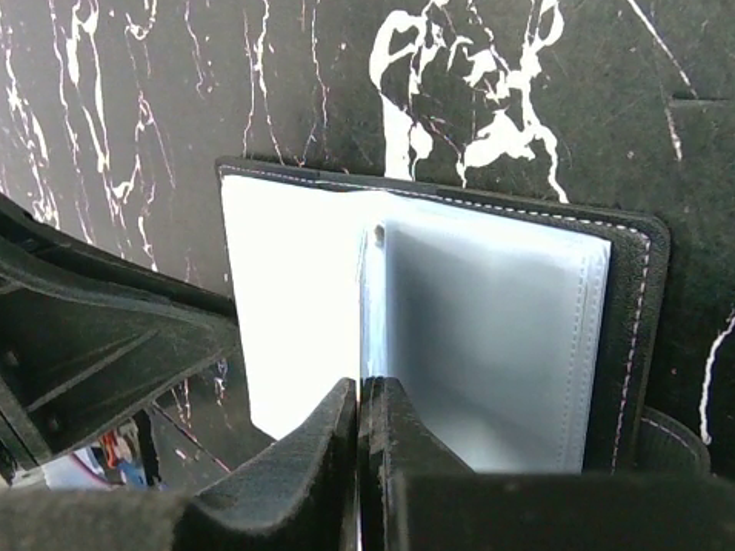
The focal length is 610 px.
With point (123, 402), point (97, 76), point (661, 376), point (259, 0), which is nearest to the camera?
point (661, 376)

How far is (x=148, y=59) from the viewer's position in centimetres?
24.9

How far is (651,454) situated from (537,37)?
93mm

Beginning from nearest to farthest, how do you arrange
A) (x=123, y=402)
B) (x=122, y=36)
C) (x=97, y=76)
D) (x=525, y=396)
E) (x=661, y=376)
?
1. (x=661, y=376)
2. (x=525, y=396)
3. (x=123, y=402)
4. (x=122, y=36)
5. (x=97, y=76)

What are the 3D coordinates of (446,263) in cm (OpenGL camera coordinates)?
(2.0, 0.3, -15.4)

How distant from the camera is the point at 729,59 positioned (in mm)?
101

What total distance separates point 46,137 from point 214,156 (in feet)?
0.619

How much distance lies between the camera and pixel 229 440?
0.969 feet

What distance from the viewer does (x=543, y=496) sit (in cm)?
3.2

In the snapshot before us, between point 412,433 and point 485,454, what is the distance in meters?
0.070

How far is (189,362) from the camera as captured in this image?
23.2cm

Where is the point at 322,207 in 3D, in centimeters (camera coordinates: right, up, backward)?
(-1.3, 2.0, -18.5)

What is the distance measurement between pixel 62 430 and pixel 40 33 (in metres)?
0.221

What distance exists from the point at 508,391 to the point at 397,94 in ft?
0.265

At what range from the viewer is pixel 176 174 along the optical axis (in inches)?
10.20

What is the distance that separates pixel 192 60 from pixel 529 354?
0.163 meters

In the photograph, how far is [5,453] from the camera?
201 mm

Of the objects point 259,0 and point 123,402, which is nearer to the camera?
point 259,0

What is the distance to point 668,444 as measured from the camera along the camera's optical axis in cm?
12.6

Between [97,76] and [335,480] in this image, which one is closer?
[335,480]

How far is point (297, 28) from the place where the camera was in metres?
0.179

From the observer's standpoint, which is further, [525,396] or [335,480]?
[525,396]

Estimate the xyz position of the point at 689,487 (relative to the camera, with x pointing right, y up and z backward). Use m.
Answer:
(0.018, -0.012, -0.033)
